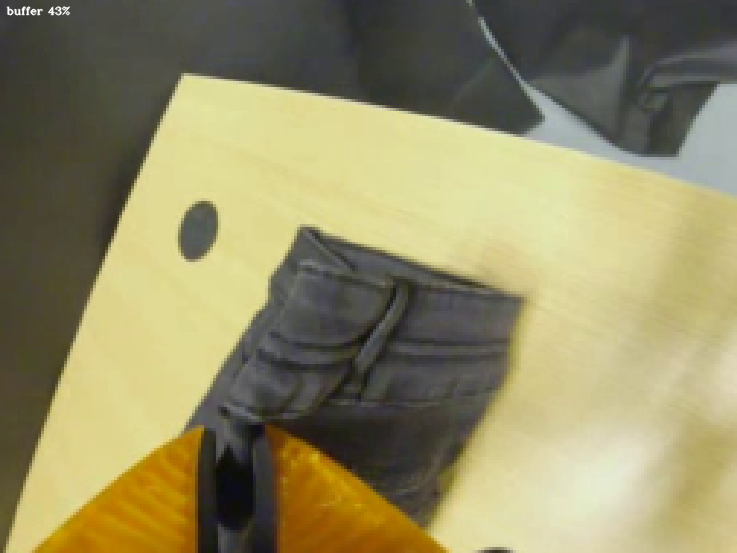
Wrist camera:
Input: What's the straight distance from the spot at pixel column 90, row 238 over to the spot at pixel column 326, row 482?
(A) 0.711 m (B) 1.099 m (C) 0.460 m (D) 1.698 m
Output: (C)
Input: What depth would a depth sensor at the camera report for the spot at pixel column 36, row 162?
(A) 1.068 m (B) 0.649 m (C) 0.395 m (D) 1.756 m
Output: (C)
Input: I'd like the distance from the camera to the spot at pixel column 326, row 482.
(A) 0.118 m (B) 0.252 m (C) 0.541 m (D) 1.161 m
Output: (A)
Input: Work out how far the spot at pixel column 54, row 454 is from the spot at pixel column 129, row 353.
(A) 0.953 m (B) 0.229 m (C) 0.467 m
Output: (B)
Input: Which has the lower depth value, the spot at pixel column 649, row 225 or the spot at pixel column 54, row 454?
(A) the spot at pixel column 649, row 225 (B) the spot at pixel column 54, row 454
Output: (A)
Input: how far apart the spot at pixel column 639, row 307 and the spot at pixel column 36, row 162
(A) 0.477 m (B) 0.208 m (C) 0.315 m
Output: (A)
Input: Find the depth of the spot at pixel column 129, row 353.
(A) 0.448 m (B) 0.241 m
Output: (A)
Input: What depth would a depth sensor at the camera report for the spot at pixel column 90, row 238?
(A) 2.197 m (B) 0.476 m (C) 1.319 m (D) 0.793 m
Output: (B)
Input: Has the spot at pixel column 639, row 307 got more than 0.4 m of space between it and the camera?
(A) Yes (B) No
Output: (B)
